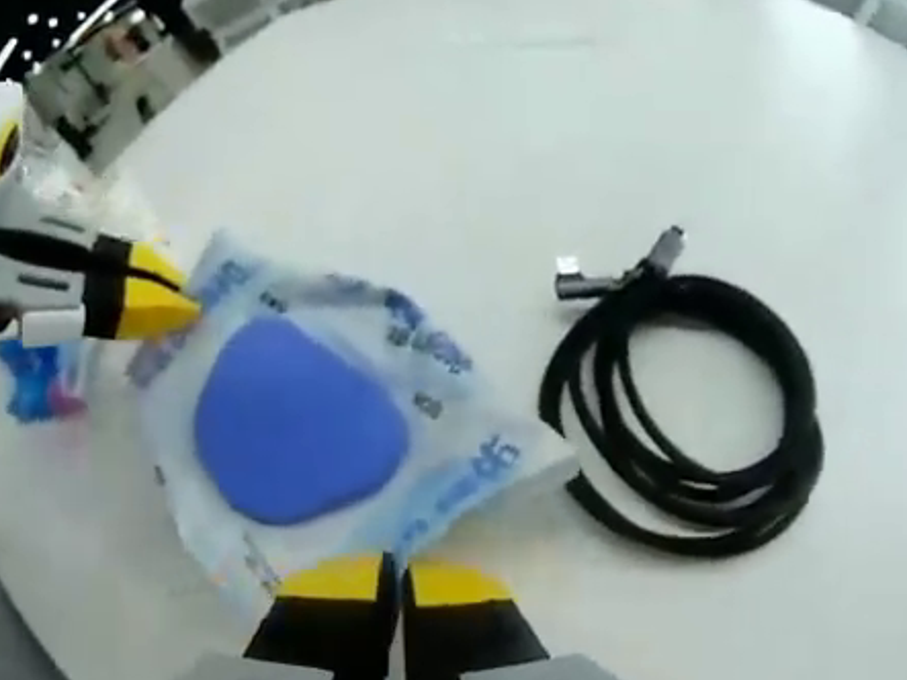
A grasp on the blue disc near (x=304, y=435) requires a jaw opening of about 2.8 in.
The distance of the blue-printed plastic bag near (x=476, y=453) from the blue disc near (x=304, y=435) is about 2.6 in.
Relative to the camera, the blue disc near (x=304, y=435) sits at a depth of 6.2 in.
